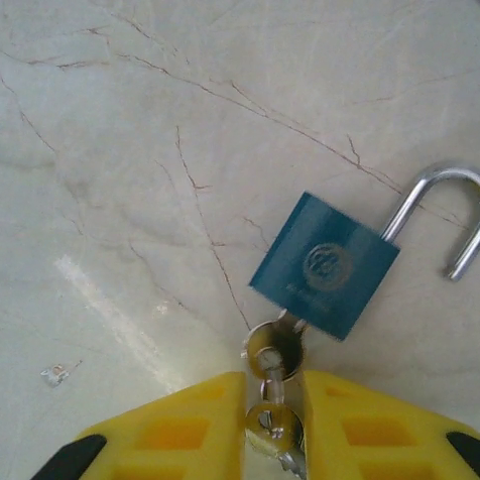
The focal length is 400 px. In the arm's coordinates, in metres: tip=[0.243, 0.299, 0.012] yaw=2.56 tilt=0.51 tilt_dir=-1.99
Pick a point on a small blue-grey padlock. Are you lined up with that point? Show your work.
Small blue-grey padlock: pixel (326, 264)
Going straight down, the gripper lands at: (273, 392)
Offset right in the image ≈ 0.013 m
Offset up in the image ≈ 0.030 m
Image right, in the arm's axes = (cos(yaw), sin(yaw)) = (cos(2.56), sin(2.56)) = (-0.836, 0.549)
Image up, in the arm's axes = (-sin(yaw), cos(yaw)) = (-0.549, -0.836)
Move = offset right × image right + offset up × image up = 0.013 × (-0.836, 0.549) + 0.030 × (-0.549, -0.836) = (-0.027, -0.018) m
New position = tip + move = (0.243, 0.299) + (-0.027, -0.018) = (0.216, 0.281) m
Distance to move = √((-0.027)² + (-0.018)²) = 0.032 m
Lined up (within 0.02 m)? 0.032 ≥ 0.02, so no
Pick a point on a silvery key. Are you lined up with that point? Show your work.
Silvery key: pixel (273, 353)
Going straight down, the gripper lands at: (273, 392)
Offset right in the image ≈ 0.000 m
Offset up in the image ≈ 0.009 m
Image right, in the arm's axes = (cos(yaw), sin(yaw)) = (cos(2.56), sin(2.56)) = (-0.836, 0.549)
Image up, in the arm's axes = (-sin(yaw), cos(yaw)) = (-0.549, -0.836)
Move = offset right × image right + offset up × image up = 0.000 × (-0.836, 0.549) + 0.009 × (-0.549, -0.836) = (-0.005, -0.008) m
New position = tip + move = (0.243, 0.299) + (-0.005, -0.008) = (0.238, 0.291) m
Distance to move = √((-0.005)² + (-0.008)²) = 0.009 m
Lined up (within 0.02 m)? 0.009 < 0.02, so yes
